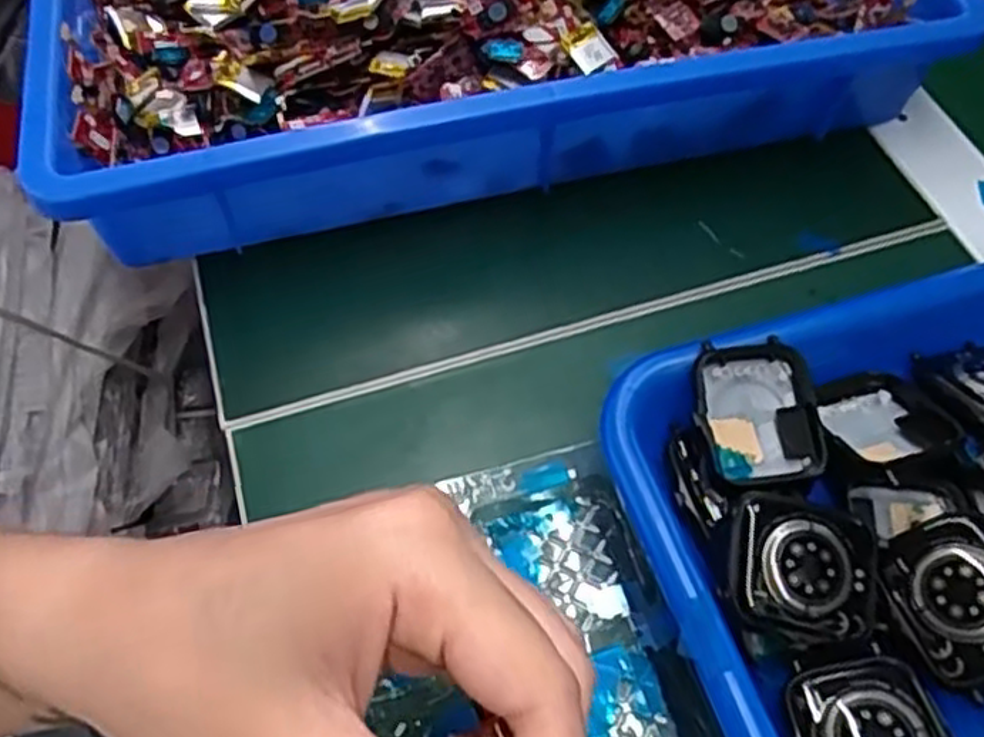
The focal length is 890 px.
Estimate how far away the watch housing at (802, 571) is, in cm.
24.2
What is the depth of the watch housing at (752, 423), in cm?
27.1
